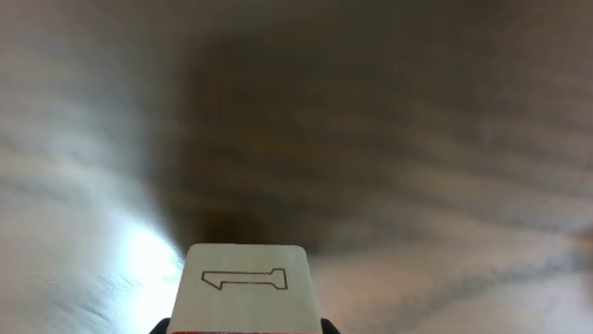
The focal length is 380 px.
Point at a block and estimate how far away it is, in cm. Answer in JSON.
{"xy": [244, 331], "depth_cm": 7.4}
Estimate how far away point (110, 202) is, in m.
0.10
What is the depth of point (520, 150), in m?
0.10
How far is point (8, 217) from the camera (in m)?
0.10
